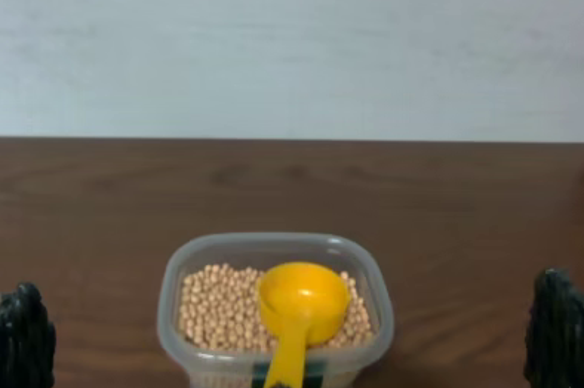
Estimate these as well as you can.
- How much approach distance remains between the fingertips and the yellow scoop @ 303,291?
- 21.0 cm
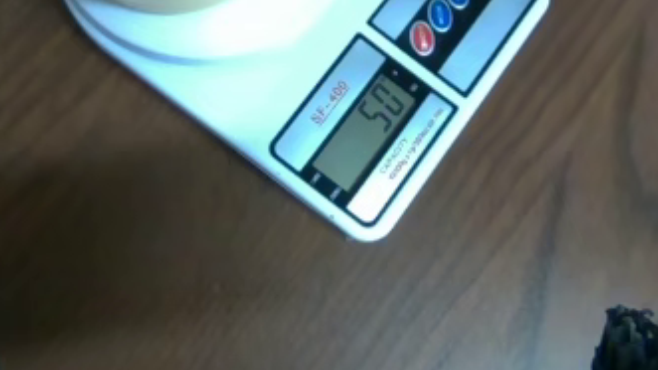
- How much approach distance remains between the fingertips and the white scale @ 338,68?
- 19.4 cm
